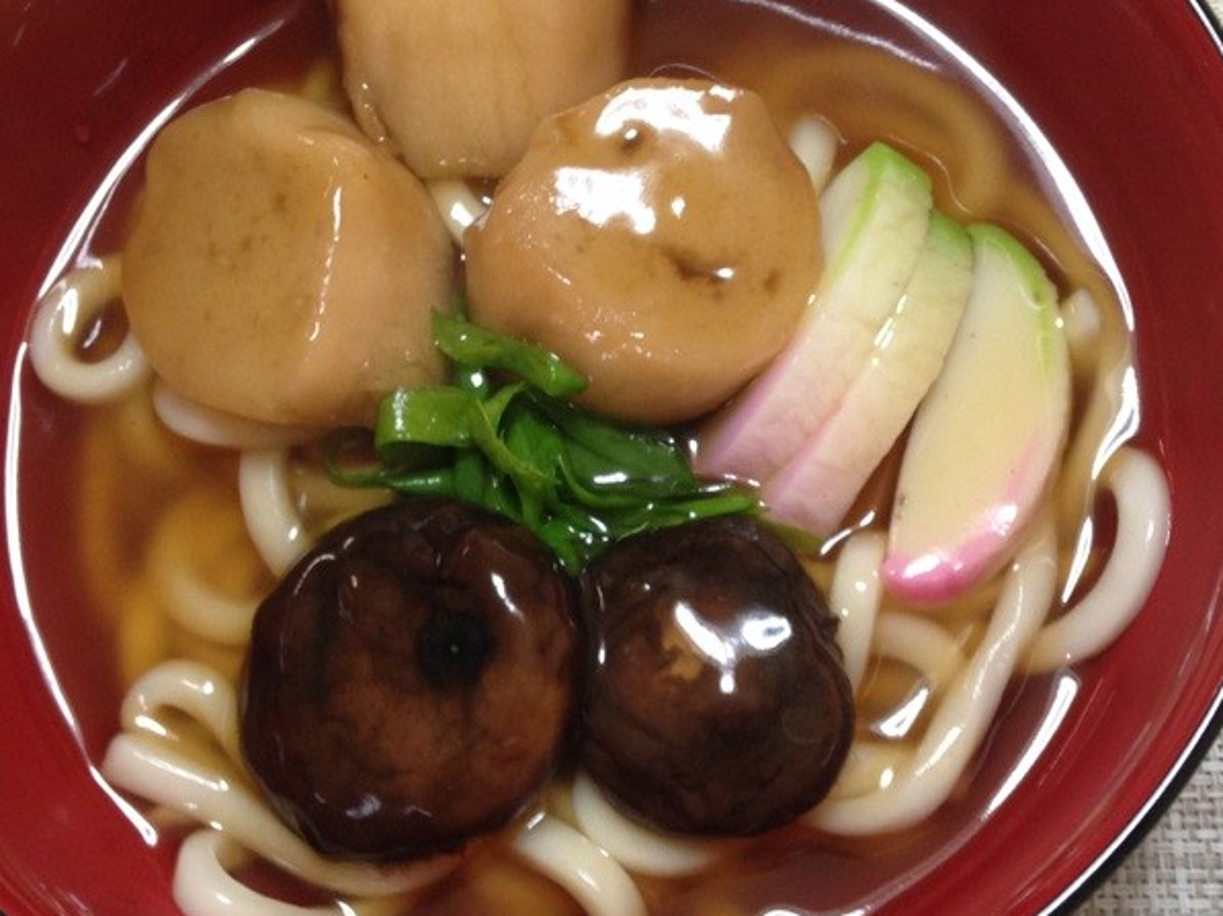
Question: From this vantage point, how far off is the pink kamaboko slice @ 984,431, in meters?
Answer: 0.270 meters

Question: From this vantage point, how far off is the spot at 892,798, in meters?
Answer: 0.262 meters

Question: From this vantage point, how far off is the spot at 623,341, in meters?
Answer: 0.261 meters

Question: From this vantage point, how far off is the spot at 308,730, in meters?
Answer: 0.244 meters

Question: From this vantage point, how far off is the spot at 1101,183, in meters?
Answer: 0.279 meters

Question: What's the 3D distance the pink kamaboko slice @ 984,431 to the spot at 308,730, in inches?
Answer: 3.6 inches

